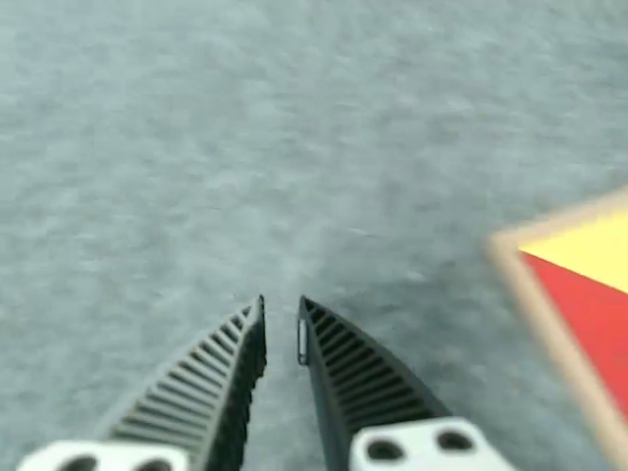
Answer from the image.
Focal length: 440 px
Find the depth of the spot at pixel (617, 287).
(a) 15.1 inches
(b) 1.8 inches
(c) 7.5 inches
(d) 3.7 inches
c
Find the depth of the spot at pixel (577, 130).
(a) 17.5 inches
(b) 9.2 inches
b
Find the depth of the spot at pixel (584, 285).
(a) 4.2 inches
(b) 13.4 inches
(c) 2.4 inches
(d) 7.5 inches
d
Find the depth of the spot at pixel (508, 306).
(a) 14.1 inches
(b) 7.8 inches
b
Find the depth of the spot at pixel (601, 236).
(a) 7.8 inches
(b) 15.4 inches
a
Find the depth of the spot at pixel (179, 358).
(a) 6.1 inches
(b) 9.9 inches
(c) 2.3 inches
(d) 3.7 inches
d
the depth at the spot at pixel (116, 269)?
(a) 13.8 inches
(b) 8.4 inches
b
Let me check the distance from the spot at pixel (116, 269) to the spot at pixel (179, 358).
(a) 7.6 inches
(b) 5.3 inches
b
